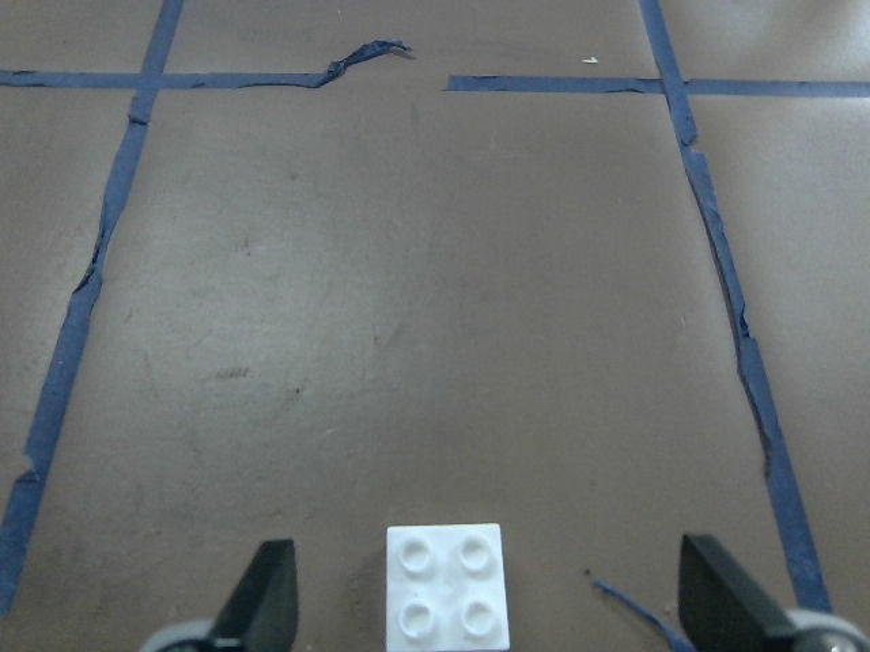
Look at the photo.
[request] Sideways move to line up with the block, please. Answer in metres. Digits only. Use signs: + is left.
[reply] 0.010
[request] How much farther forward along the gripper's axis is the block than the fingertips (metres)? Digits only.
[reply] 0.009
